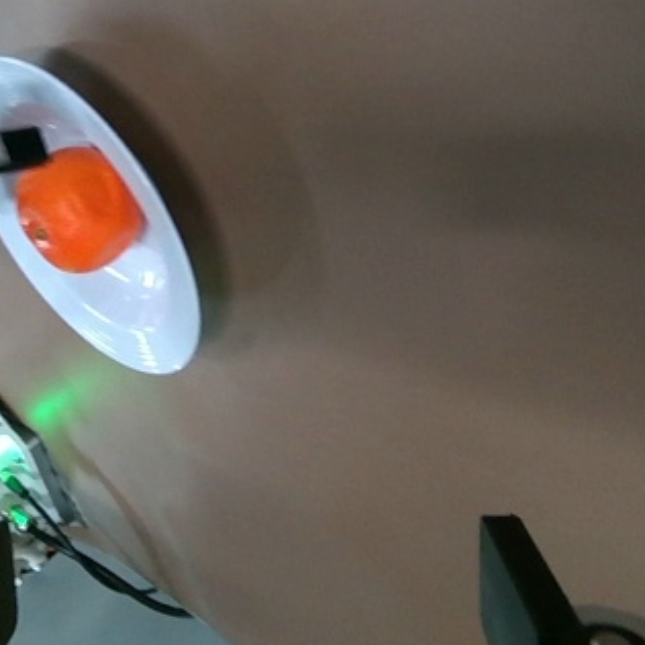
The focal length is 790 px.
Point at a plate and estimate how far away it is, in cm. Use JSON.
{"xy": [135, 307], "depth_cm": 51.3}
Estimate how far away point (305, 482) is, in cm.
53.3
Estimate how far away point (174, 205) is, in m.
0.464
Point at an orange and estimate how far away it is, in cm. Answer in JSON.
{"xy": [80, 215], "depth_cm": 44.0}
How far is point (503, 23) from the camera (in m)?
0.266
